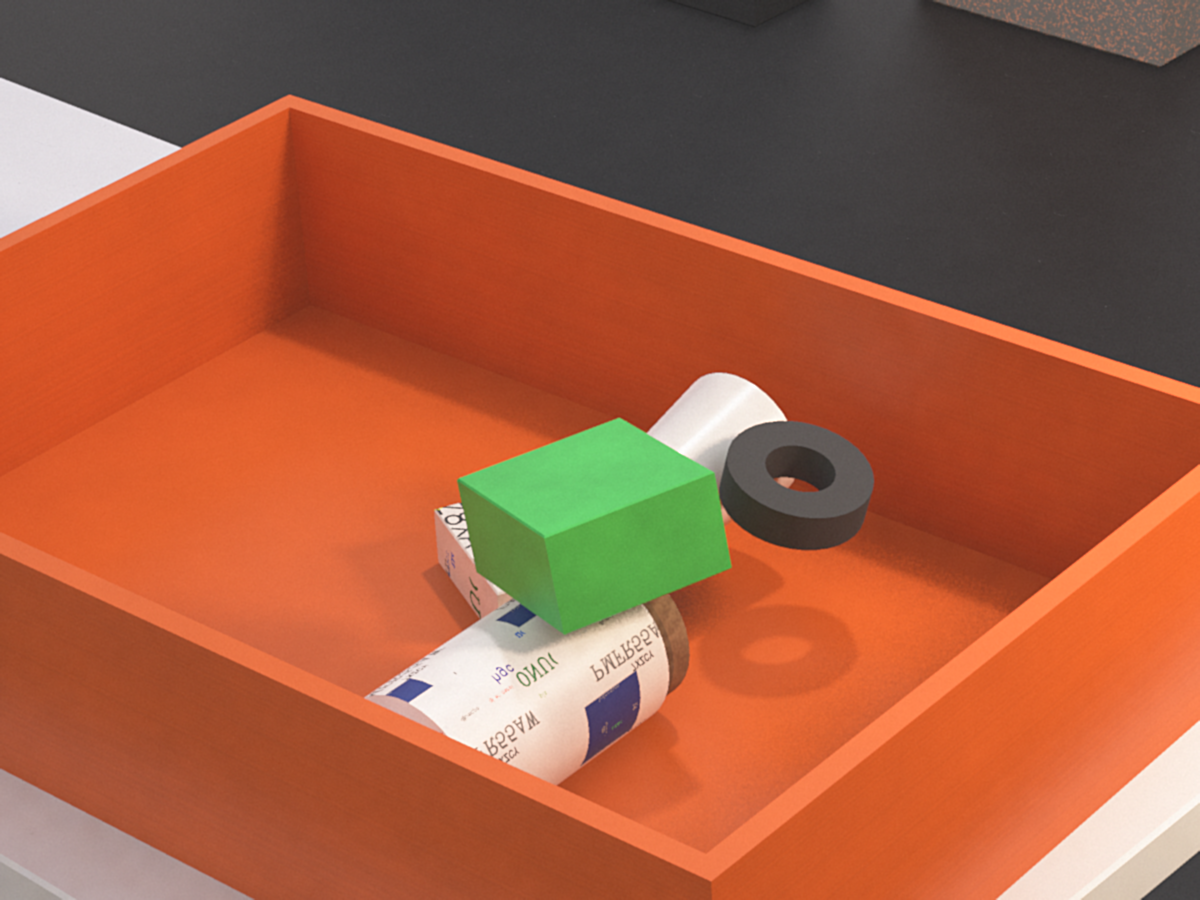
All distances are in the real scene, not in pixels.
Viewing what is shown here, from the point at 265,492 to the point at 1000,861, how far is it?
471 mm

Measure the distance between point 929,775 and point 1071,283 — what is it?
82.96 inches

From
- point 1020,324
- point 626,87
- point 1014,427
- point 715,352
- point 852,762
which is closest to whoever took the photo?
point 852,762

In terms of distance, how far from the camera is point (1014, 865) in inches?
54.63

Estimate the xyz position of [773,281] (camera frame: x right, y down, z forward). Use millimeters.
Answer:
(82, -80, 1619)

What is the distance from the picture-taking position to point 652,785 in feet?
4.78

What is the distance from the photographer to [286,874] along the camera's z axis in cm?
138.5

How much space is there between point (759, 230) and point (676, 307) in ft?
6.05

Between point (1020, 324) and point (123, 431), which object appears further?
point (1020, 324)

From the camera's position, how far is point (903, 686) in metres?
1.51

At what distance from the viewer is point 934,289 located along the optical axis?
337.3 centimetres

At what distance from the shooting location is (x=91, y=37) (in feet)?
13.21

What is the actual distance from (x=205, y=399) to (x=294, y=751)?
0.46m

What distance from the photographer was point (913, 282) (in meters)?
3.39

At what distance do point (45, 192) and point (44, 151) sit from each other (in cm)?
5.7

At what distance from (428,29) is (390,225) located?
2.25 metres

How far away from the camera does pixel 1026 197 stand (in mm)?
3538

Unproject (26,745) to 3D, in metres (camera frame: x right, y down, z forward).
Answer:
(-0.247, 0.127, 1.476)

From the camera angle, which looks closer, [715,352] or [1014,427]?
[1014,427]

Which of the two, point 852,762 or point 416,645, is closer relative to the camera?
point 852,762

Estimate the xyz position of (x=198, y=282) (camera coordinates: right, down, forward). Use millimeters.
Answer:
(-209, -87, 1782)

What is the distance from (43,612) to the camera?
142.1 centimetres

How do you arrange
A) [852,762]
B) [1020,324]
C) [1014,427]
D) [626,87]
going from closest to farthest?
[852,762] → [1014,427] → [1020,324] → [626,87]
